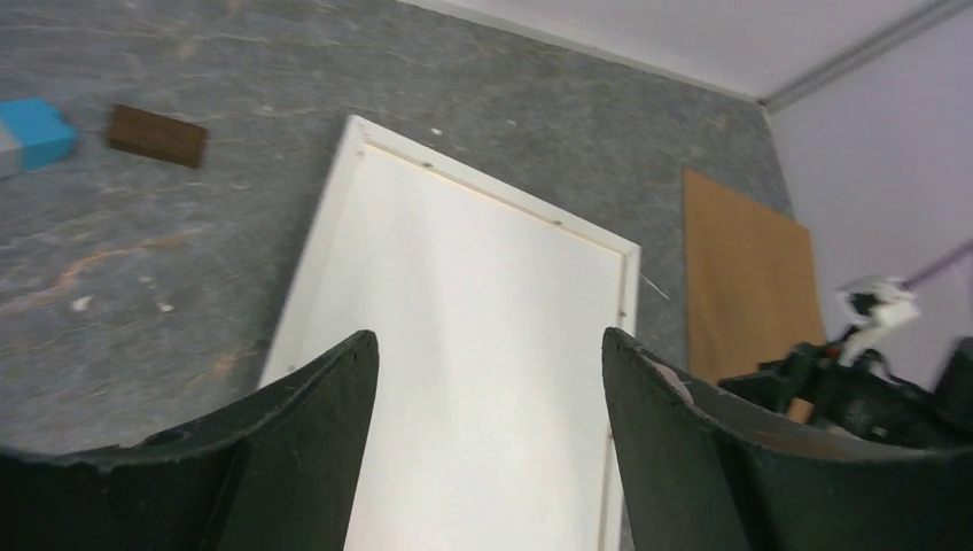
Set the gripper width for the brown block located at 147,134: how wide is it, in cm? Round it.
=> roughly 3 cm
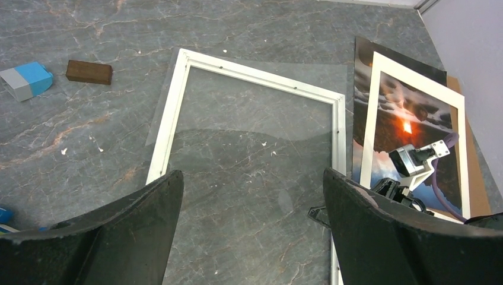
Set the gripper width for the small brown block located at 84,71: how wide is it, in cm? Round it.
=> roughly 3 cm
